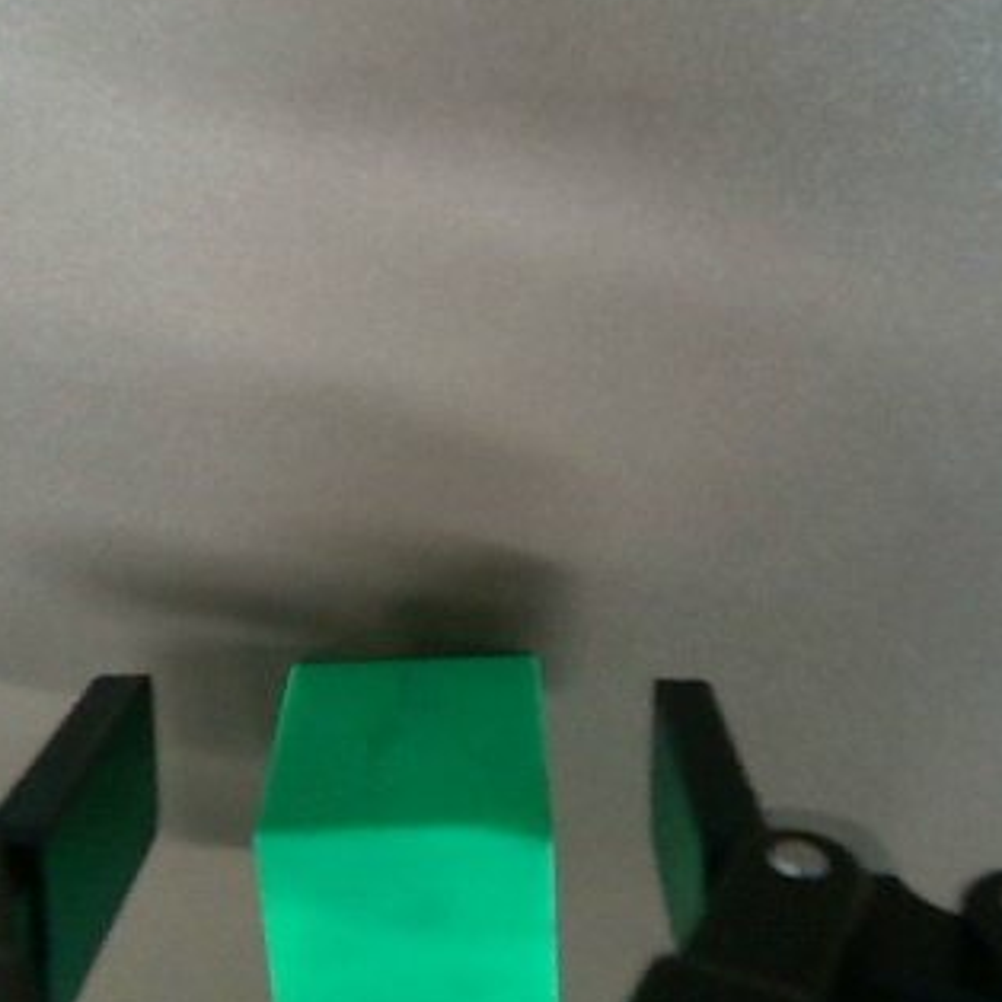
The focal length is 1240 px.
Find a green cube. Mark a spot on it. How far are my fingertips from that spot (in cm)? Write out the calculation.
Where the fingertips would meet: at (401, 787), depth ~ 16.4 cm
Green cube: at (410, 815), depth ~ 14.1 cm
Forward = object depth - fingertip depth = 14.1 - 16.4 = -2.3 cm
Right of the fingertips ~ 0.2 cm
Down from the fingertips ~ -0.6 cm
Total distance = sqrt(forward**2 + right**2 + down**2) = sqrt((-2.3)**2 + 0.2**2 + (-0.6)**2) = 2.4 cm
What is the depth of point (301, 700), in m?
0.163
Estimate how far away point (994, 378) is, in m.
0.160
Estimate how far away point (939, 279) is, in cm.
15.6
